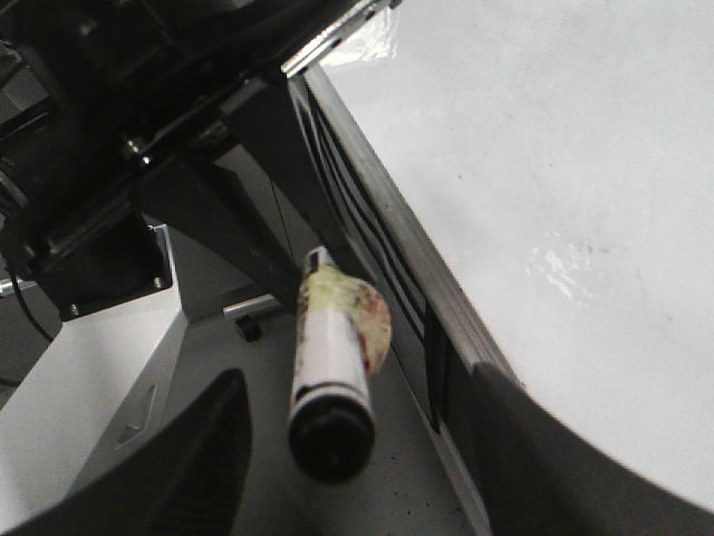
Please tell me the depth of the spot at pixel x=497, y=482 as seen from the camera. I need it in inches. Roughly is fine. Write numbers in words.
four inches

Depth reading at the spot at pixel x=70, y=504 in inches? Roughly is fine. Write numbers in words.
three inches

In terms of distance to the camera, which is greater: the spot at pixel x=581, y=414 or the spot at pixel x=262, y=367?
the spot at pixel x=262, y=367

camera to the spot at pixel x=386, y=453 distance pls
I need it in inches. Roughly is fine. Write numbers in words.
forty-seven inches

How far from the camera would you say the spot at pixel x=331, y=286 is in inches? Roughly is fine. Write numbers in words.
six inches

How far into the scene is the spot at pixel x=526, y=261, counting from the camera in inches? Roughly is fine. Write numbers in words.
eleven inches

